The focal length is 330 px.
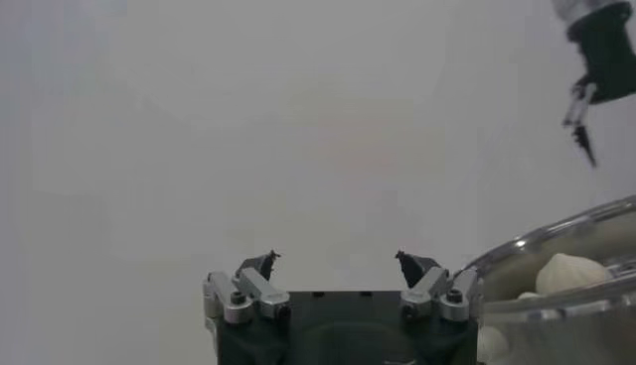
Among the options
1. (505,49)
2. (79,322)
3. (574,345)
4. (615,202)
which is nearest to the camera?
(574,345)

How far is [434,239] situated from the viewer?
63.9 cm

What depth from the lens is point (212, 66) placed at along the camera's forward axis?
65.8cm

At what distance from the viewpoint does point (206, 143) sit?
635 mm

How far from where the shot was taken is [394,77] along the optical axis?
69.8cm

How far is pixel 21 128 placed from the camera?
59.4cm

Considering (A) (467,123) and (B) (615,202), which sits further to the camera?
(A) (467,123)

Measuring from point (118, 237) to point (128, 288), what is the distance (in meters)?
0.094

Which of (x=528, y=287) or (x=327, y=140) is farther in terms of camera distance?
(x=327, y=140)

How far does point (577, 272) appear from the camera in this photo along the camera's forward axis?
0.358 m

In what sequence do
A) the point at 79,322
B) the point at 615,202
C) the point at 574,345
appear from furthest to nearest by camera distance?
1. the point at 79,322
2. the point at 615,202
3. the point at 574,345

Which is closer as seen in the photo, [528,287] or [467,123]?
[528,287]

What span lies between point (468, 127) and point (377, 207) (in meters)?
0.264

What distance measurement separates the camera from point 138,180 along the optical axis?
612 mm

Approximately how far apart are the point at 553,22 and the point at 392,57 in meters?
0.395

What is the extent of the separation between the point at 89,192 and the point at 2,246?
6.68 inches

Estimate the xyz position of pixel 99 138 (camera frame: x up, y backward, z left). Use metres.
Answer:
(0.087, -0.615, 0.417)

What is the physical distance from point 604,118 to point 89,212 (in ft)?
3.499

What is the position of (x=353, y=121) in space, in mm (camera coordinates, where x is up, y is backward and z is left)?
(129, -674, -69)

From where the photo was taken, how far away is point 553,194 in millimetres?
663

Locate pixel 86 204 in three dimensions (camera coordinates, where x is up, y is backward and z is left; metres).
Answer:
(-0.038, -0.596, 0.429)

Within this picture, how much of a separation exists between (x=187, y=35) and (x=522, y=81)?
0.720m

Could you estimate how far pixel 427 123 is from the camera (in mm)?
683
